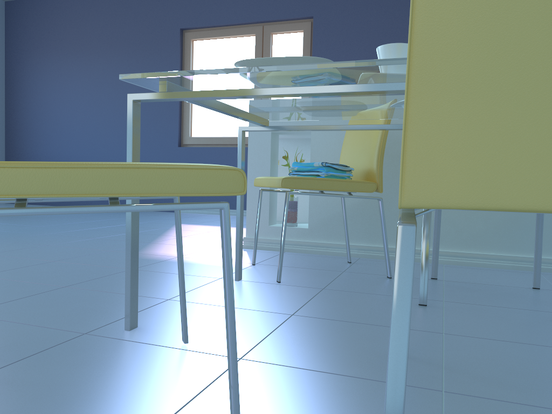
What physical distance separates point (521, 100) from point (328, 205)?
6.13 ft

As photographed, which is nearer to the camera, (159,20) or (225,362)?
(225,362)

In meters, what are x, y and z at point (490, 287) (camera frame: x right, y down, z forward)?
(0.78, 0.29, 1.73)

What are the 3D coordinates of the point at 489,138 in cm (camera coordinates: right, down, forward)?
(25, -8, 56)

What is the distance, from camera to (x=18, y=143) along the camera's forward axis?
592 centimetres

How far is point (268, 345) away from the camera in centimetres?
105

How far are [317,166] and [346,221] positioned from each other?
427 millimetres

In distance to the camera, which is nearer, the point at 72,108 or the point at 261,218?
the point at 261,218

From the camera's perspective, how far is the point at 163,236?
298 centimetres

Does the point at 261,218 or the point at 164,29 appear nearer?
the point at 261,218

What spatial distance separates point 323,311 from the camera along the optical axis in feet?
4.40

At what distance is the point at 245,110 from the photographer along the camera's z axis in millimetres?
1483

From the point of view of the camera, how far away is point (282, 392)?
32.3 inches

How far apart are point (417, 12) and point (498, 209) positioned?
0.83 ft

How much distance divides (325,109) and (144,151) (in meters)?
4.25

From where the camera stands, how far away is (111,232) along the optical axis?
3.17m

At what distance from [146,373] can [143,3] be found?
5.21 meters

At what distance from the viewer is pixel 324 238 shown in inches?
95.3

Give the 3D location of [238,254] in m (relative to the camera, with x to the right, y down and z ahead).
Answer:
(-0.13, 0.17, 1.71)

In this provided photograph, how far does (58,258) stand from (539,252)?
1.93 meters

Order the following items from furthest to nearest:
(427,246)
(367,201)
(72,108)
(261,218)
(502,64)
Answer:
(72,108), (261,218), (367,201), (427,246), (502,64)

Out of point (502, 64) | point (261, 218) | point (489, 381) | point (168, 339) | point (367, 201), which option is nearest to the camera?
point (502, 64)

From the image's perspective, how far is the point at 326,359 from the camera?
976mm
